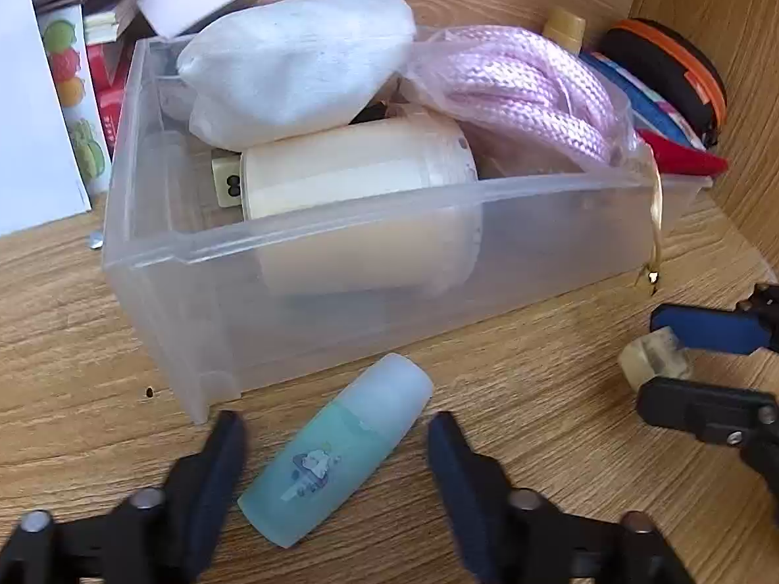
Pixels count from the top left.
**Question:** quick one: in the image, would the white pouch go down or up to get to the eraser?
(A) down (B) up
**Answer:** A

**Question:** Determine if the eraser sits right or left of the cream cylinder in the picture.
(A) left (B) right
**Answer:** B

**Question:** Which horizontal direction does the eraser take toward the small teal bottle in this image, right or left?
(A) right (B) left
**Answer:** B

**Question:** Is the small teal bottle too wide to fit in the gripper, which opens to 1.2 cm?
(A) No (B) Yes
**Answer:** B

